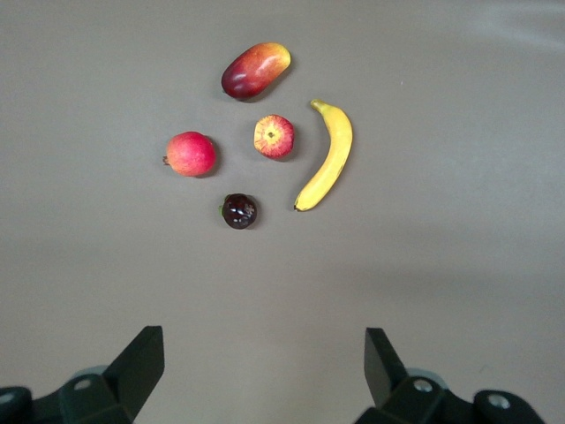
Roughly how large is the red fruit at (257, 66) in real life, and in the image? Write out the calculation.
Real size ≈ 11.6 cm
Edge pixels: (228, 94), (281, 45)
Size in the image = √((281 - 228)² + (94 - 45)²) = 72 px
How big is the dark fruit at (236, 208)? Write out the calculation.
Real size ≈ 6.1 cm
Edge pixels: (225, 198), (251, 223)
Size in the image = √((251 - 225)² + (223 - 198)²) = 36 px
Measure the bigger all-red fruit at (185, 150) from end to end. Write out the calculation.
Real size ≈ 7.7 cm
Edge pixels: (170, 140), (211, 167)
Size in the image = √((211 - 170)² + (167 - 140)²) = 49 px
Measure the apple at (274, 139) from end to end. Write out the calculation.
Real size ≈ 6.7 cm
Edge pixels: (274, 115), (274, 158)
Size in the image = 158 - 115 = 43 px
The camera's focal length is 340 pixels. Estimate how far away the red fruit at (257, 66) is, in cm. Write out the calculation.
Depth = focal length · real size / size in the image = 340 · 11.6 / 72 = 54.8 cm
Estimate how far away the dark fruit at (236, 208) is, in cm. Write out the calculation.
Depth = focal length · real size / size in the image = 340 · 6.1 / 36 = 57.6 cm
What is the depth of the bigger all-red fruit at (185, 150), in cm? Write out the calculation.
Depth = focal length · real size / size in the image = 340 · 7.7 / 49 = 53.4 cm
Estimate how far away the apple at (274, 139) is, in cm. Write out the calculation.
Depth = focal length · real size / size in the image = 340 · 6.7 / 43 = 53.0 cm
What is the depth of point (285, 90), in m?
0.595
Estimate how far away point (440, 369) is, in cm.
61.7
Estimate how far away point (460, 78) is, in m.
0.571
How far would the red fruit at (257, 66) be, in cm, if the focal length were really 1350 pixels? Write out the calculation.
Depth = focal length · real size / size in the image = 1350 · 11.6 / 72 = 217.5 cm
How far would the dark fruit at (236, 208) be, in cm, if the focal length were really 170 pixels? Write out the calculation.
Depth = focal length · real size / size in the image = 170 · 6.1 / 36 = 28.8 cm
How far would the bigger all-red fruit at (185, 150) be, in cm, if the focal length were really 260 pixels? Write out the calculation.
Depth = focal length · real size / size in the image = 260 · 7.7 / 49 = 40.9 cm
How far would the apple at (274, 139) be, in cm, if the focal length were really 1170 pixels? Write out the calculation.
Depth = focal length · real size / size in the image = 1170 · 6.7 / 43 = 182.3 cm
